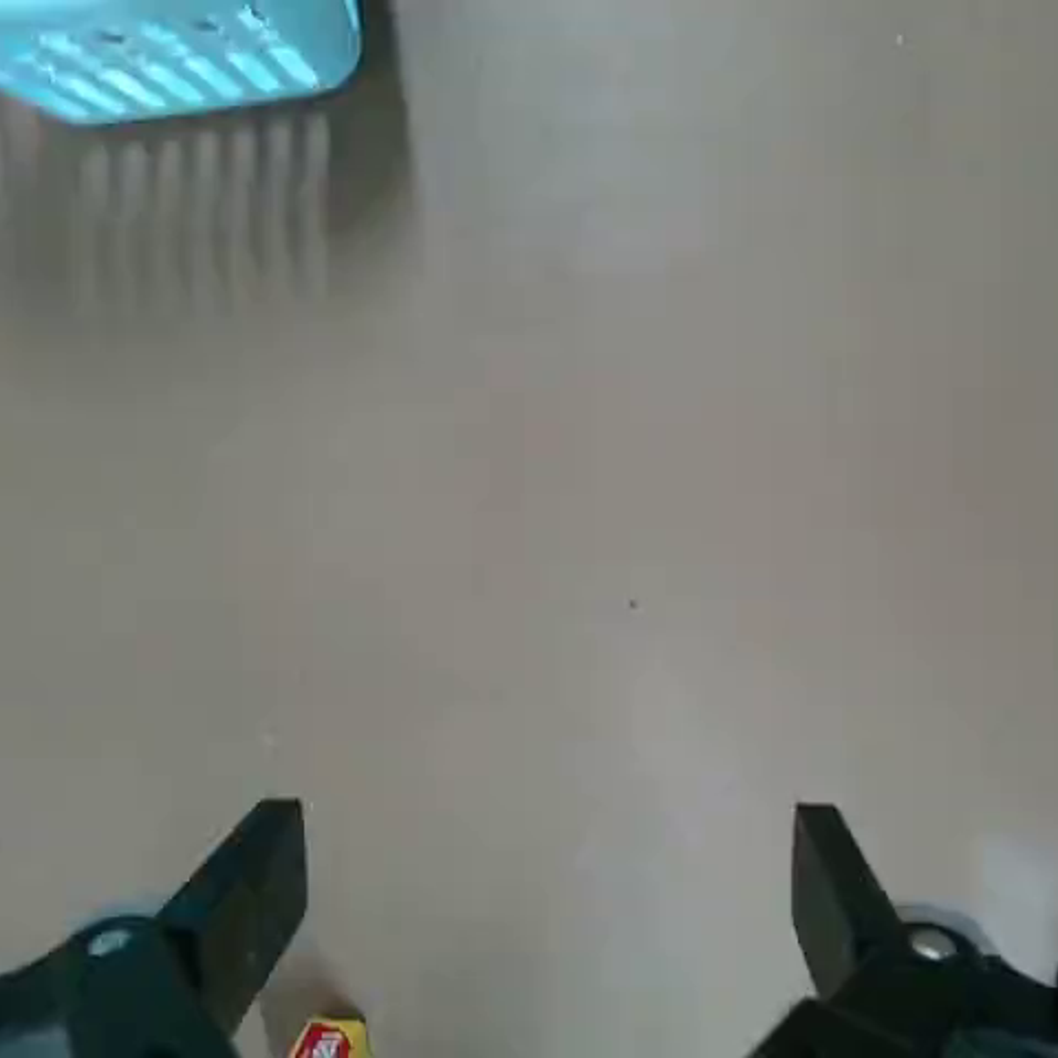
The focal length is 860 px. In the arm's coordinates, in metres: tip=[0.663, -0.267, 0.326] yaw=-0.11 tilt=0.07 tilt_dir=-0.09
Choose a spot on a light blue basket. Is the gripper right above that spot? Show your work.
Light blue basket: at (89, 60)
Going straight down, the gripper lands at: (550, 558)
Offset right in the picture ≈ -0.181 m
Offset up in the picture ≈ 0.217 m
Picture right, in the arm's axes = (cos(yaw), sin(yaw)) = (cos(-0.11), sin(-0.11)) = (0.994, -0.110)
Picture up, in the arm's axes = (-sin(yaw), cos(yaw)) = (0.110, 0.994)
Move = offset right · picture right + offset up · picture up = -0.181 · (0.994, -0.110) + 0.217 · (0.110, 0.994) = (-0.156, 0.236) m
New position = tip + move = (0.663, -0.267) + (-0.156, 0.236) = (0.507, -0.031) m
Length of the move = √((-0.156)² + 0.236²) = 0.283 m
Lined up (within 0.02 m)? 0.283 ≥ 0.02, so no
